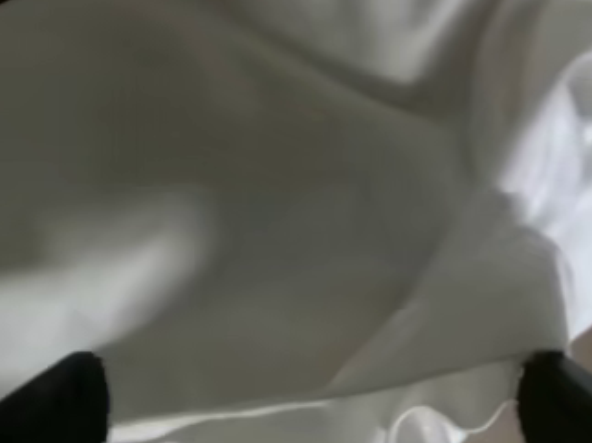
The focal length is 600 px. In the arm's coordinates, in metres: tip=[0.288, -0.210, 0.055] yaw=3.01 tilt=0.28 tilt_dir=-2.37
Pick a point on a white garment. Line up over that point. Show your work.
White garment: at (301, 162)
Going straight down, the gripper lands at: (275, 263)
Error right in the picture ≈ 0.007 m
Error up in the picture ≈ 0.024 m
Picture right, in the arm's axes = (cos(yaw), sin(yaw)) = (cos(3.01), sin(3.01)) = (-0.991, 0.131)
Picture up, in the arm's axes = (-sin(yaw), cos(yaw)) = (-0.131, -0.991)
Move = error right × picture right + error up × picture up = 0.007 × (-0.991, 0.131) + 0.024 × (-0.131, -0.991) = (-0.010, -0.023) m
Goal = tip + move = (0.288, -0.210) + (-0.010, -0.023) = (0.278, -0.233) m
Distance to move = √((-0.010)² + (-0.023)²) = 0.025 m
Lined up before moving (within 0.02 m)? 0.025 ≥ 0.02, so no
